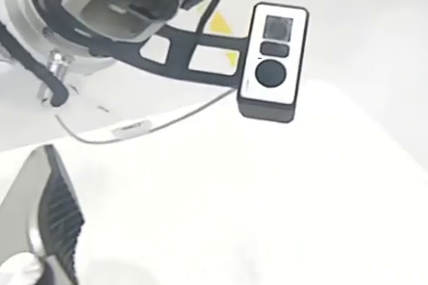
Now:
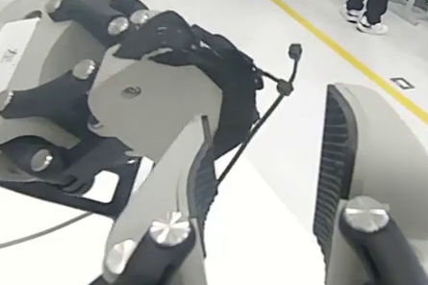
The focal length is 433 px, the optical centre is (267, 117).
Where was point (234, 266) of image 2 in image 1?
[362, 216]
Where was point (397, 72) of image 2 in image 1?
out of view
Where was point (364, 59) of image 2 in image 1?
out of view
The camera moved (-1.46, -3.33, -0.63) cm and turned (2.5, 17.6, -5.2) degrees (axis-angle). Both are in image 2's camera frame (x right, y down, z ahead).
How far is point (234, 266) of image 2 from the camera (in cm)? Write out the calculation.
In image 1: (362, 216)
Lens distortion: small
With the camera's turn undone = (362, 216) rotated by (-2.5, -17.6, 5.2) degrees = (218, 237)
Parallax in y = 237 − 266 = -29 px
Pixels from centre = 237 − 117 = 120 px
Depth = (focal length × move down − pixels from centre × move ahead) ÷ parallax = (433 × (-3.33) − 120 × (-0.63)) ÷ (-29) = (-1441.89 − (-75.6)) ÷ (-29) = -1366.29 ÷ (-29) = 47.1 cm
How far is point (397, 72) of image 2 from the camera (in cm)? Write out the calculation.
In image 1: out of view, so can't triangulate
Depth by eye ≈ 272.5 cm
